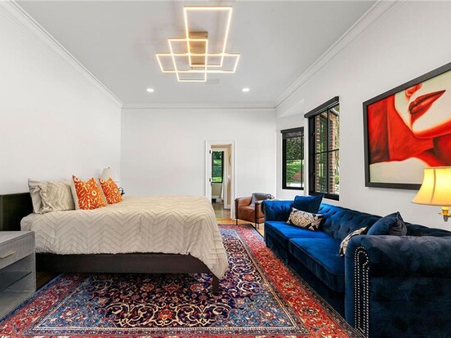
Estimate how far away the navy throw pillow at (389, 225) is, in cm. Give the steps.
Edge pixels: (366, 232), (407, 231)
Real size: about 30.3 cm
Size in pixels = sqrt((407 - 366)^2 + (232 - 231)^2) = 41 px
Focal length: about 230 px
Distance from the camera = focal length * real size / size in pixels = 230 * 30.3 / 41 = 170.0 cm
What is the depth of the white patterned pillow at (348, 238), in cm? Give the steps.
Edge pixels: (366, 226), (340, 256)
Real size: about 35.0 cm
Size in pixels = sqrt((366 - 340)^2 + (256 - 226)^2) = 40 px
Distance from the camera = focal length * real size / size in pixels = 230 * 35.0 / 40 = 201.2 cm
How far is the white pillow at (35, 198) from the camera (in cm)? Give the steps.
Edge pixels: (34, 180), (35, 213)
Real size: about 36.4 cm
Size in pixels = sqrt((35 - 34)^2 + (213 - 180)^2) = 33 px
Distance from the camera = focal length * real size / size in pixels = 230 * 36.4 / 33 = 253.7 cm
